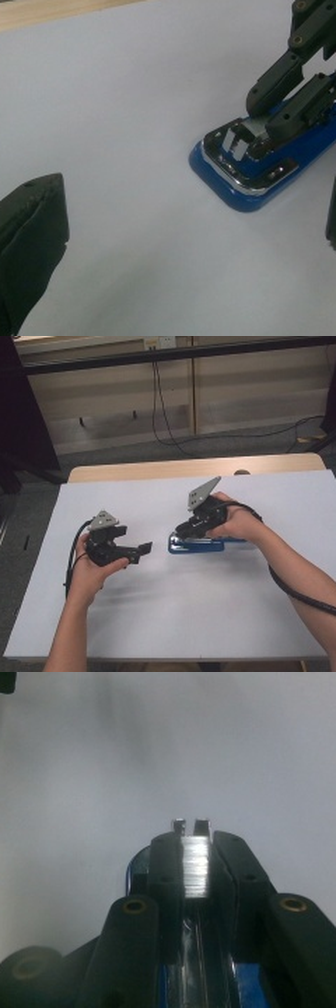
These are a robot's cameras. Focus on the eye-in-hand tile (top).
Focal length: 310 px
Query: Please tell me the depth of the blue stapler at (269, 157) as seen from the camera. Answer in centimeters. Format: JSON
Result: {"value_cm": 19.4}
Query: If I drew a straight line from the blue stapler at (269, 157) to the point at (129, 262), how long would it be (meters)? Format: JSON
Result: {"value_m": 0.106}
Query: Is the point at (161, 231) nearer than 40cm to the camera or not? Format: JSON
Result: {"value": true}
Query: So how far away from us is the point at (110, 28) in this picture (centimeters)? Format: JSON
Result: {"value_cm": 30.3}
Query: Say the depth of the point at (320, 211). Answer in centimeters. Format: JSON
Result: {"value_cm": 19.6}
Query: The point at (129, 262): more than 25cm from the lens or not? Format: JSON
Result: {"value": false}
